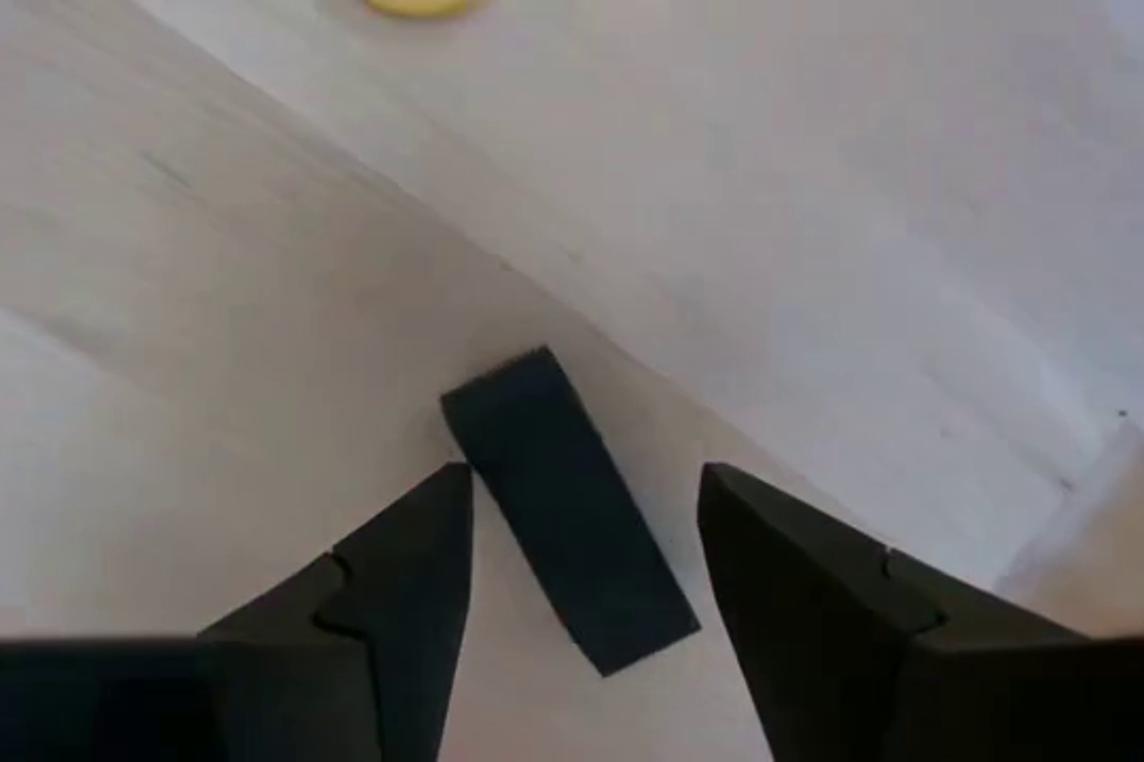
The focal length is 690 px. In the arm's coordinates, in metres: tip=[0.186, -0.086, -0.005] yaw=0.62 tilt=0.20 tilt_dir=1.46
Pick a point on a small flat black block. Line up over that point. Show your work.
Small flat black block: at (566, 509)
Spot straight below the gripper: (593, 486)
Error right in the image ≈ -0.004 m
Error up in the image ≈ -0.004 m
Image right, in the arm's axes = (cos(yaw), sin(yaw)) = (cos(0.62), sin(0.62)) = (0.814, 0.581)
Image up, in the arm's axes = (-sin(yaw), cos(yaw)) = (-0.581, 0.814)
Move = error right × image right + error up × image up = -0.004 × (0.814, 0.581) + (-0.004) × (-0.581, 0.814) = (-0.001, -0.006) m
Goal = tip + move = (0.186, -0.086) + (-0.001, -0.006) = (0.185, -0.092) m
Distance to move = √((-0.001)² + (-0.006)²) = 0.006 m
Lined up before moving (within 0.02 m)? 0.006 < 0.02, so yes
